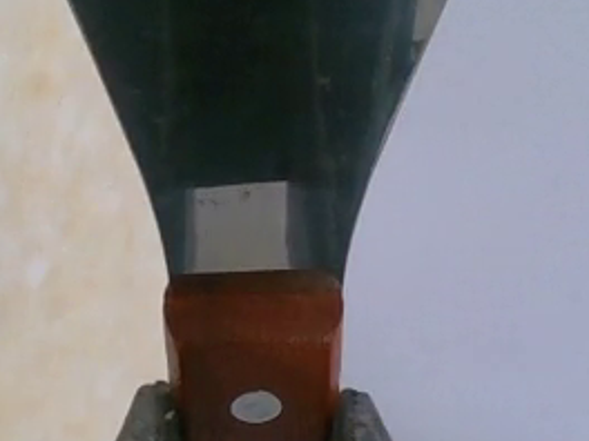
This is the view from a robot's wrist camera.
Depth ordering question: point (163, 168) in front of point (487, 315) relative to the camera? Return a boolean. true
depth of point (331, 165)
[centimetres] 10.8 centimeters
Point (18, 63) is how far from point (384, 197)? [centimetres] 18.7 centimeters
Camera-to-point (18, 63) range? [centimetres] 39.6 centimeters
